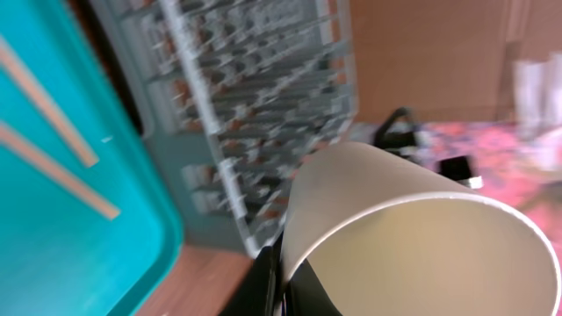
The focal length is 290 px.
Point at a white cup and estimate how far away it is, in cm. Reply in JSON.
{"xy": [420, 249], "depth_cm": 12.4}
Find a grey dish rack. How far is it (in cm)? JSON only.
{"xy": [237, 65], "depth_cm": 41.7}
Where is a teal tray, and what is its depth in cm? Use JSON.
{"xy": [86, 263], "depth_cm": 25.4}
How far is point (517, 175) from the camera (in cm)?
77.8
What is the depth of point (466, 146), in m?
0.847
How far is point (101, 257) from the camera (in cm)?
26.6
